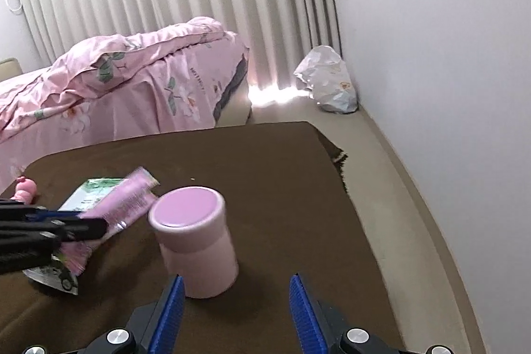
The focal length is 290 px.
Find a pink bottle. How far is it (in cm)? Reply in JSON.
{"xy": [196, 241], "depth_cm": 17.8}
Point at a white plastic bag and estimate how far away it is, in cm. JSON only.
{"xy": [328, 79], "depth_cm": 160.1}
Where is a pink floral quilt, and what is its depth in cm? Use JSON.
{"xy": [123, 90], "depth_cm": 53.9}
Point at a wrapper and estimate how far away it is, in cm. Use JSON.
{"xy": [128, 206], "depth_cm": 24.9}
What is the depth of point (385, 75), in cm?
109.8
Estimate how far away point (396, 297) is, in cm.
66.6
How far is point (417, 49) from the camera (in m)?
0.709
